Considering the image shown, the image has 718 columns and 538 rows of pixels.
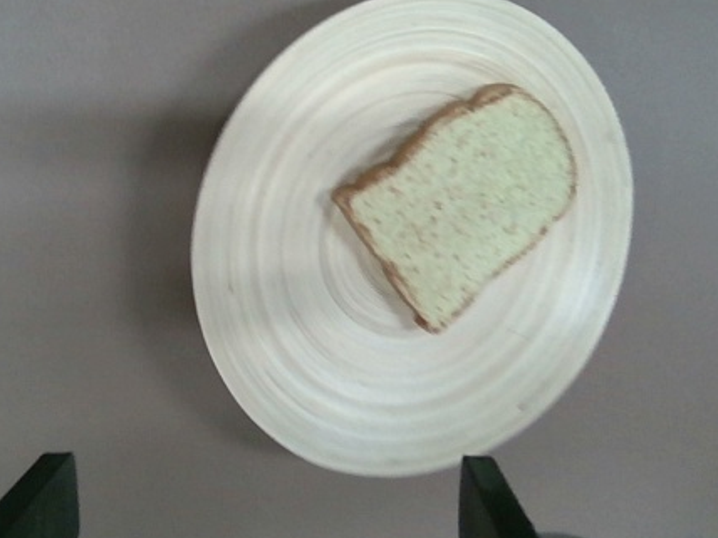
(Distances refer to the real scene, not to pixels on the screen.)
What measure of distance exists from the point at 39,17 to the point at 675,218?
1.609ft

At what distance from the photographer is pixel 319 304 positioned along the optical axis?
0.412 metres

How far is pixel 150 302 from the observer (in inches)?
14.98

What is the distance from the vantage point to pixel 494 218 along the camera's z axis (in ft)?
1.403

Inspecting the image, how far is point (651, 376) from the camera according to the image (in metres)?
0.580

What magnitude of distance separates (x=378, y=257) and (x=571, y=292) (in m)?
0.154

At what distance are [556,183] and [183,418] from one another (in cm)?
28.4

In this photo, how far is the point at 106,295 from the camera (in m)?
0.368

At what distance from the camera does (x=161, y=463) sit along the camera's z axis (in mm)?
406

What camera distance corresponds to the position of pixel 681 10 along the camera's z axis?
1.644 feet

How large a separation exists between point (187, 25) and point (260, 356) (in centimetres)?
19.4

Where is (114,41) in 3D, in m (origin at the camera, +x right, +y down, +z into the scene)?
(-0.132, -0.123, 0.337)

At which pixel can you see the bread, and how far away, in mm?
(458,206), 416 mm

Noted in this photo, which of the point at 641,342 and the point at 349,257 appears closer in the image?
the point at 349,257

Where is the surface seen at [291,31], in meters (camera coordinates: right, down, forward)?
(-0.041, -0.142, 0.380)

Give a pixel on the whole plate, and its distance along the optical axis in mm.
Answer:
(272, 243), 381 mm

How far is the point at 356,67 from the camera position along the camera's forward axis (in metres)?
0.368

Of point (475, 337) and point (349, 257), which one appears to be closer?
point (349, 257)
